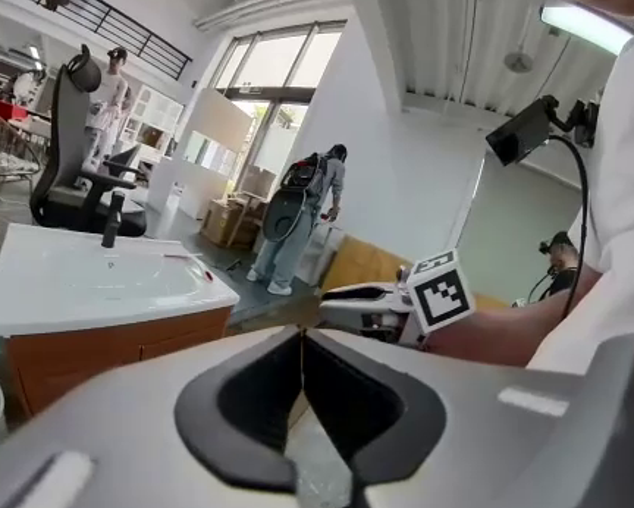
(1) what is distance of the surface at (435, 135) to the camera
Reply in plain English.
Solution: The range from the camera to the surface at (435, 135) is 2.26 m.
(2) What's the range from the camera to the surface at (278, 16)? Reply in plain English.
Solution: Looking through the camera, the surface at (278, 16) is about 3.16 m away.
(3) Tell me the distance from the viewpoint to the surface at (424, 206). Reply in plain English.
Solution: In camera coordinates, the surface at (424, 206) has a depth of 2.37 m.
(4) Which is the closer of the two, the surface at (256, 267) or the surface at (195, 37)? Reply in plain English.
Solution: Depth-wise, of the surface at (256, 267) and the surface at (195, 37), the nearer is the surface at (256, 267).
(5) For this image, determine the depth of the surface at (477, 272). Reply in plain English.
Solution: In this image, the depth of the surface at (477, 272) is roughly 2.28 m.
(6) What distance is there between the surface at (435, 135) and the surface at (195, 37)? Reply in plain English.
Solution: The actual distance between the surface at (435, 135) and the surface at (195, 37) is close to 6.85 m.
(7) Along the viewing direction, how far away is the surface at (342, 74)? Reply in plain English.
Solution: The surface at (342, 74) lies at roughly 2.65 m from the camera.
